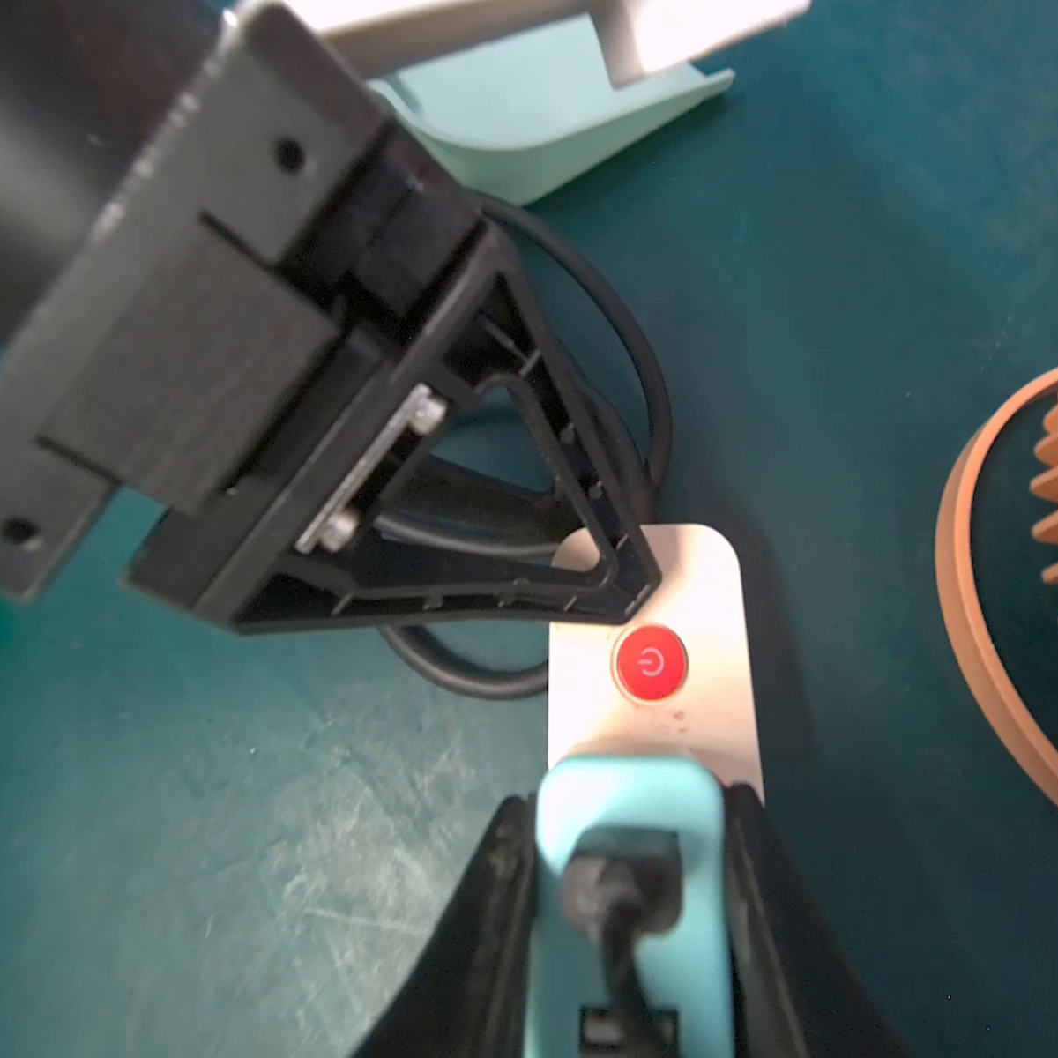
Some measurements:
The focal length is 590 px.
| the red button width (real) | 0.017 m |
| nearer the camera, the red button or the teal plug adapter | the teal plug adapter |
